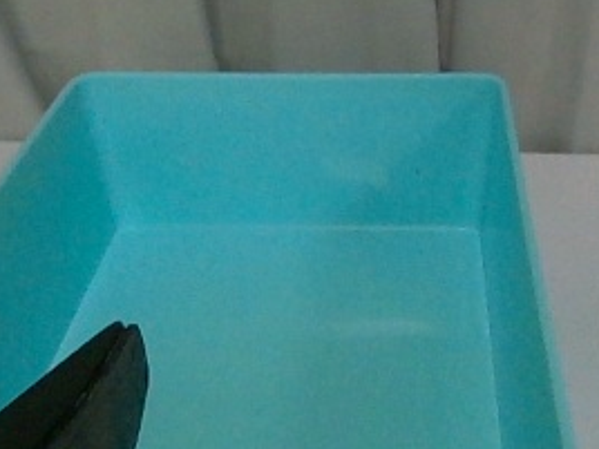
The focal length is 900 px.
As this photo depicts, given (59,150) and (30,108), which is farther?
(30,108)

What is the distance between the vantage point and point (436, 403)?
16.52 inches

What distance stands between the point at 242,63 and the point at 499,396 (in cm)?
28.2

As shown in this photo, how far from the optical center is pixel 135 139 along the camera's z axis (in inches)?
20.35

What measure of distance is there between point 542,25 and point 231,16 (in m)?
0.20

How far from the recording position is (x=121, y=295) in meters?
0.50

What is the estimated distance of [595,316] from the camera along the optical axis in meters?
0.46

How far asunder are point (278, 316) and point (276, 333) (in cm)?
1.3

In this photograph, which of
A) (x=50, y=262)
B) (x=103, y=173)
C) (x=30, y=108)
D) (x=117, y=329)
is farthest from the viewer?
(x=30, y=108)

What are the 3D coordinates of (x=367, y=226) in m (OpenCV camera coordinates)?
(0.041, 0.001, 0.534)

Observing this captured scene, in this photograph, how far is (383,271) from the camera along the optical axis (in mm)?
502

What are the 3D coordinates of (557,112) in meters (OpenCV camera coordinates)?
(0.172, -0.074, 0.578)

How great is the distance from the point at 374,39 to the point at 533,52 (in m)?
0.10

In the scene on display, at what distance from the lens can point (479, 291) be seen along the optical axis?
48.1cm

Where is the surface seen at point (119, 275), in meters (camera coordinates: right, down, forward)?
(-0.099, 0.028, 0.517)

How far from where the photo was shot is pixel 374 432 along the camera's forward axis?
410 millimetres

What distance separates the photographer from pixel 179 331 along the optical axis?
1.561ft

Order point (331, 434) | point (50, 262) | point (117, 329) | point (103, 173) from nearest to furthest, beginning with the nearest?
point (117, 329)
point (331, 434)
point (50, 262)
point (103, 173)

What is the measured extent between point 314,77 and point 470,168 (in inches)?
4.10

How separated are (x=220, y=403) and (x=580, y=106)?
0.996 ft

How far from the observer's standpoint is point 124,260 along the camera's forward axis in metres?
0.53

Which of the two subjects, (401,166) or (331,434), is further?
(401,166)
